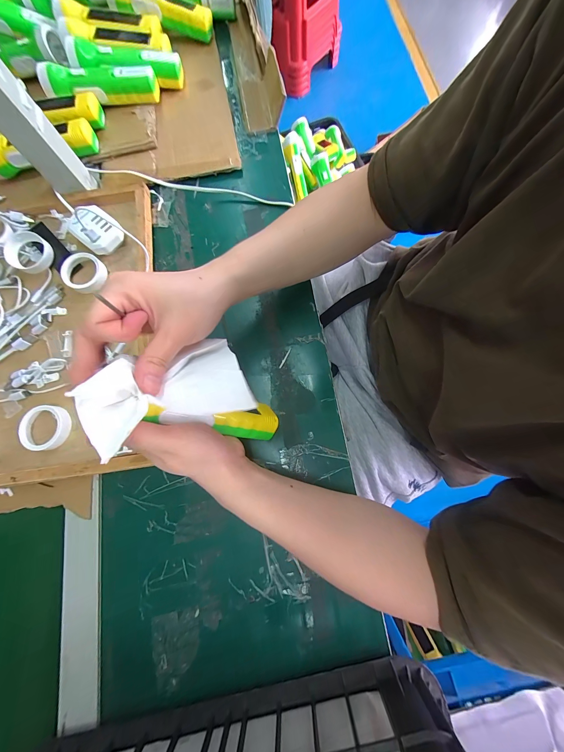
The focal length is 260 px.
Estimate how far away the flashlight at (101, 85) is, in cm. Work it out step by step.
Opposite edges: (38, 81), (159, 87)
Physical size ≈ 19.1 cm
Size in the image = √((159 − 38)² + (87 − 81)²) = 121 px
Depth = focal length × physical size ÷ size in the image = 260 × 19.1 ÷ 121 = 41.0 cm
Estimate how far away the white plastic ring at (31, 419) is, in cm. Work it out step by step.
Opposite edges: (18, 428), (71, 428)
Physical size ≈ 6.5 cm
Size in the image = 71 − 18 = 53 px
Depth = focal length × physical size ÷ size in the image = 260 × 6.5 ÷ 53 = 31.9 cm
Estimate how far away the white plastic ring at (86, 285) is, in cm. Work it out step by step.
Opposite edges: (60, 272), (108, 272)
Physical size ≈ 6.6 cm
Size in the image = 108 − 60 = 48 px
Depth = focal length × physical size ÷ size in the image = 260 × 6.6 ÷ 48 = 35.8 cm
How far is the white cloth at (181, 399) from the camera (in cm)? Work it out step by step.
Opposite edges: (79, 422), (239, 365)
Physical size ≈ 13.2 cm
Size in the image = √((239 − 79)² + (422 − 365)²) = 170 px
Depth = focal length × physical size ÷ size in the image = 260 × 13.2 ÷ 170 = 20.2 cm
